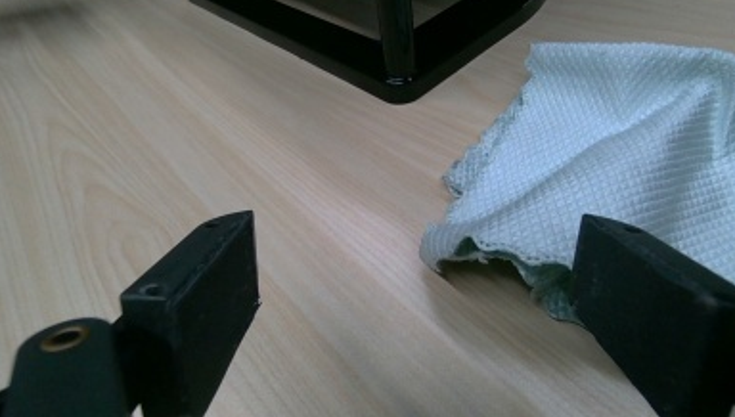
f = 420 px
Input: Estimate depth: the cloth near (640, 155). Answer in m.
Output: 0.146 meters
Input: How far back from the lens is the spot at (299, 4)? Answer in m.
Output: 0.324 meters
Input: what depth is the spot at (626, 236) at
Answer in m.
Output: 0.080 meters
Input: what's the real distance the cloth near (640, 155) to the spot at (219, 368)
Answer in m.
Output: 0.150 meters
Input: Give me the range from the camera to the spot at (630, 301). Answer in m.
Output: 0.075 meters
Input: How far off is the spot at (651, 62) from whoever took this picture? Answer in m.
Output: 0.168 meters
